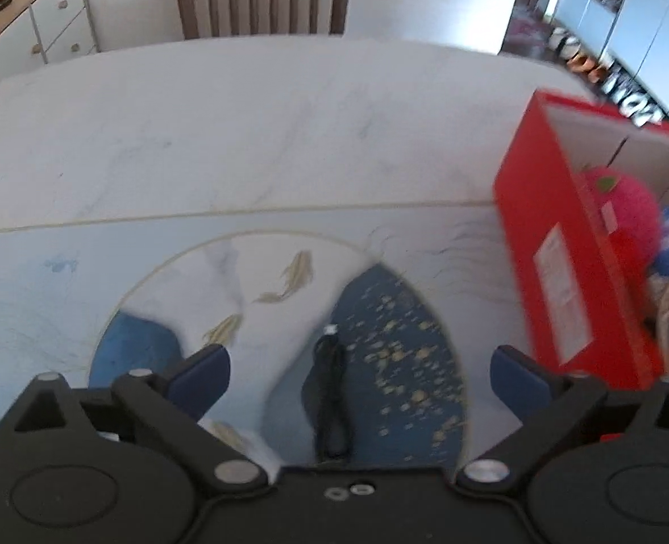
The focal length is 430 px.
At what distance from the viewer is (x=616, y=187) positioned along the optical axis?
0.783 feet

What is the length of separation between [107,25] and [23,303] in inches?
43.05

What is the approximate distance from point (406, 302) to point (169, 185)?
0.213m

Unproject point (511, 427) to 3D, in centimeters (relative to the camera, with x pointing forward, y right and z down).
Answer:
(23.4, 10.8, 9.9)

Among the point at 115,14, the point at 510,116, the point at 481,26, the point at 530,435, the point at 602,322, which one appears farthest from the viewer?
the point at 481,26

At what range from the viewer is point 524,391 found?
0.106 m

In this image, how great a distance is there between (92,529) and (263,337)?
0.220 meters

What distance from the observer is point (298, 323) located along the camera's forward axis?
0.271 meters

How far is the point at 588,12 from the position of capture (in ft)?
6.289

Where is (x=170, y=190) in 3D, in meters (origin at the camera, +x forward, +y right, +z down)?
(0.327, -0.137, -0.066)

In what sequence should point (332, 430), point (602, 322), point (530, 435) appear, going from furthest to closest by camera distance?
point (332, 430), point (602, 322), point (530, 435)

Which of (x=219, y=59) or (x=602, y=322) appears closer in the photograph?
(x=602, y=322)

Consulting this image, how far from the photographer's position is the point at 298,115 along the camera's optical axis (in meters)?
0.385

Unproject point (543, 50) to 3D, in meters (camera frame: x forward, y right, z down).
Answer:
(2.080, 1.251, -1.342)

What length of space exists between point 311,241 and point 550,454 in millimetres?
254

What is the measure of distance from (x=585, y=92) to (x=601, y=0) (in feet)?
7.666

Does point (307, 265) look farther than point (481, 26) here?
No

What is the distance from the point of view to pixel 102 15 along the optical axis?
917 mm

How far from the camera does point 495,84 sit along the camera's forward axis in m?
0.441

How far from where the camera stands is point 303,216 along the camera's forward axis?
1.045ft

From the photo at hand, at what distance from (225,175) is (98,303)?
0.481 ft

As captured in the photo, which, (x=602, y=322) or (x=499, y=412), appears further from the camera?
(x=499, y=412)

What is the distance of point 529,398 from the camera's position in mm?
104
